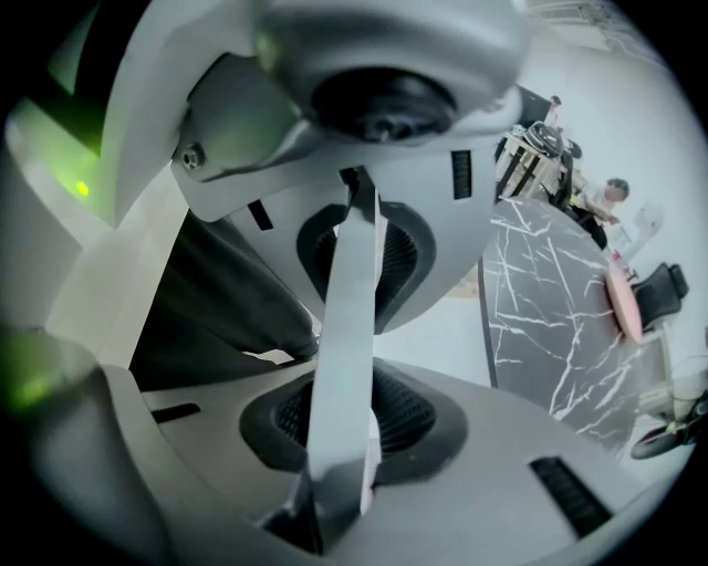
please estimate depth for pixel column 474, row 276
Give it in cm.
100.5 cm

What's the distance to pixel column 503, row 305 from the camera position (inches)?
7.4 in

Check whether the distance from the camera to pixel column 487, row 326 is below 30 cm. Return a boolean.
true

